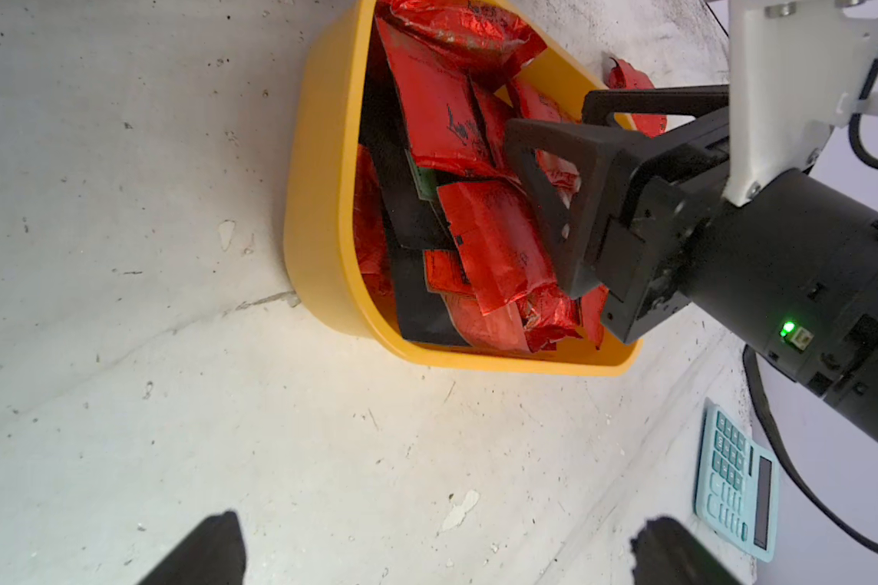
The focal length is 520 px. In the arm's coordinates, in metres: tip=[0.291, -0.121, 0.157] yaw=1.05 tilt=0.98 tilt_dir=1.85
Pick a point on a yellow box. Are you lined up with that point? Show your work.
Yellow box: at (328, 283)
Where the gripper would land if lowered straight down: (171, 448)
Gap right in the image ≈ 0.033 m
Gap up in the image ≈ 0.056 m
Image right, in the arm's axes = (cos(yaw), sin(yaw)) = (cos(1.05), sin(1.05)) = (0.498, 0.867)
Image up, in the arm's axes = (-sin(yaw), cos(yaw)) = (-0.867, 0.498)
Move = gap right × image right + gap up × image up = 0.033 × (0.498, 0.867) + 0.056 × (-0.867, 0.498) = (-0.032, 0.056) m
New position = tip + move = (0.291, -0.121) + (-0.032, 0.056) = (0.259, -0.065) m
Distance to move = √((-0.032)² + 0.056²) = 0.064 m
Lined up (within 0.02 m)? 0.064 ≥ 0.02, so no
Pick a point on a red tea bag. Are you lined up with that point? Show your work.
Red tea bag: at (486, 209)
Where the gripper would land if lowered straight down: (171, 448)
Gap right in the image ≈ 0.101 m
Gap up in the image ≈ 0.090 m
Image right, in the arm's axes = (cos(yaw), sin(yaw)) = (cos(1.05), sin(1.05)) = (0.498, 0.867)
Image up, in the arm's axes = (-sin(yaw), cos(yaw)) = (-0.867, 0.498)
Move = gap right × image right + gap up × image up = 0.101 × (0.498, 0.867) + 0.090 × (-0.867, 0.498) = (-0.028, 0.132) m
New position = tip + move = (0.291, -0.121) + (-0.028, 0.132) = (0.263, 0.011) m
Distance to move = √((-0.028)² + 0.132²) = 0.135 m
Lined up (within 0.02 m)? 0.135 ≥ 0.02, so no
